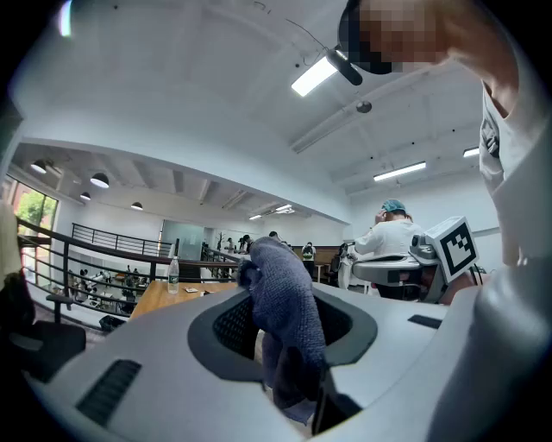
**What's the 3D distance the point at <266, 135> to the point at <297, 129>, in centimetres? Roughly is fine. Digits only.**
66

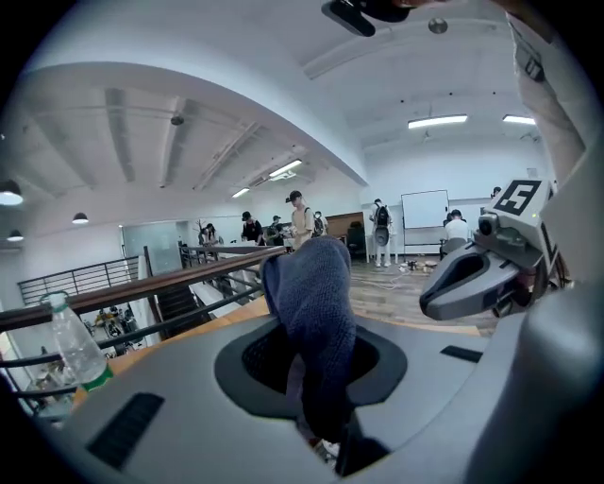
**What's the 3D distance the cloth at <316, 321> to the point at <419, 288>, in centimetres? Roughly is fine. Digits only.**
265

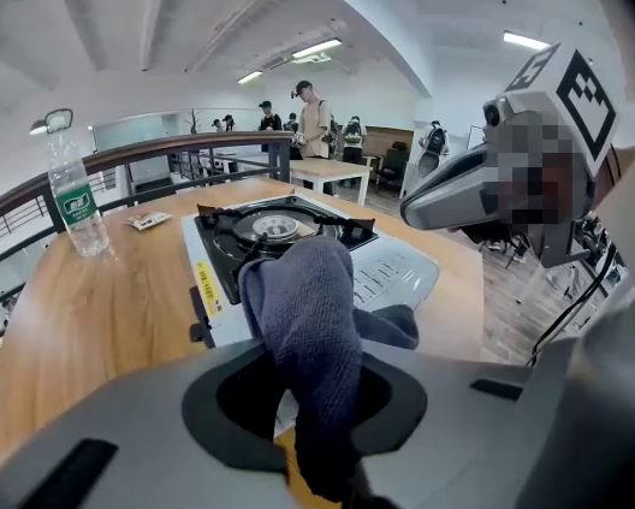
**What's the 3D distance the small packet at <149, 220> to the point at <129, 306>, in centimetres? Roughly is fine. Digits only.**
29

